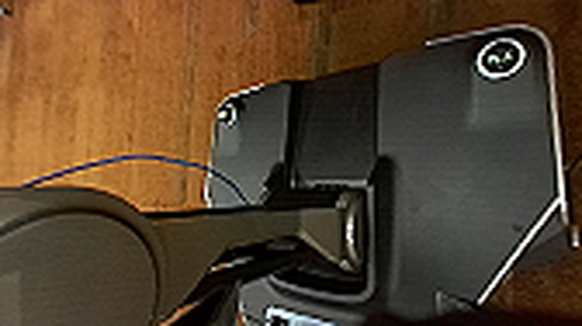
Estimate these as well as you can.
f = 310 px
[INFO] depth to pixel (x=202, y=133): 122.5 cm
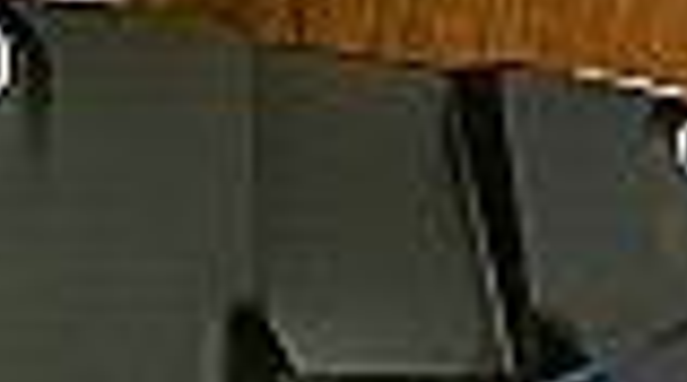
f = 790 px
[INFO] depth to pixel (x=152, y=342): 40.7 cm
